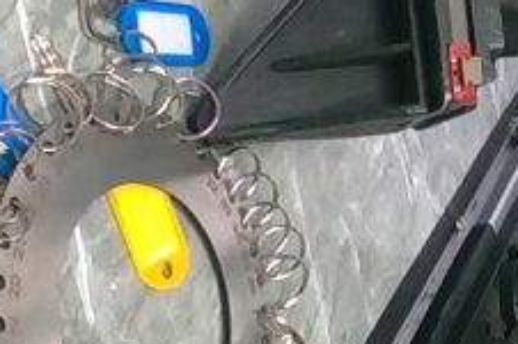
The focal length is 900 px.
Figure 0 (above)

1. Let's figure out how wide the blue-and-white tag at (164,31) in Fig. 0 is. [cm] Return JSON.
{"estimate_cm": 2.2}
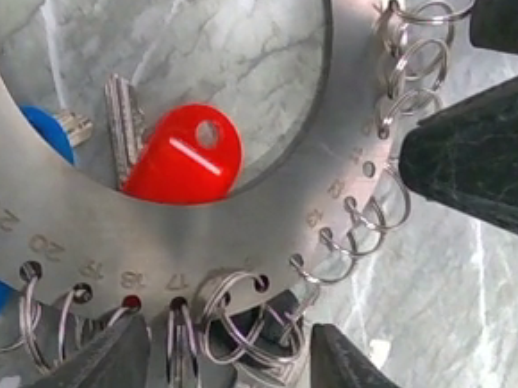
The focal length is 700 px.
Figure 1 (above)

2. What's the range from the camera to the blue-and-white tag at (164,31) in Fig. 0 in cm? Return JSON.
{"estimate_cm": 31.2}
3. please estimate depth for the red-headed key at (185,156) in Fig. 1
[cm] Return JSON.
{"estimate_cm": 15.5}
